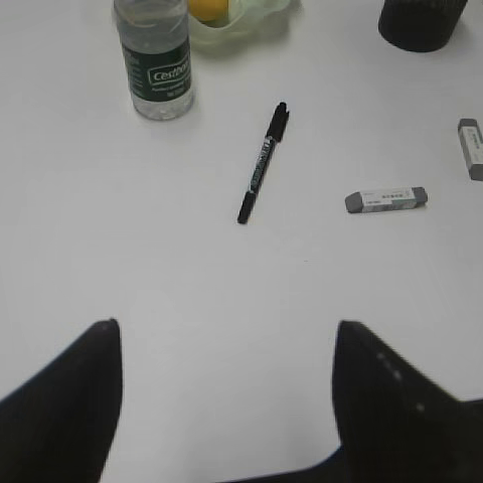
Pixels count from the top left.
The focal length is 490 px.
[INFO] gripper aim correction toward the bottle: 5 cm to the left, 8 cm up
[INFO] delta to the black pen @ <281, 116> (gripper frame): 6 cm to the right, 0 cm up, 37 cm forward
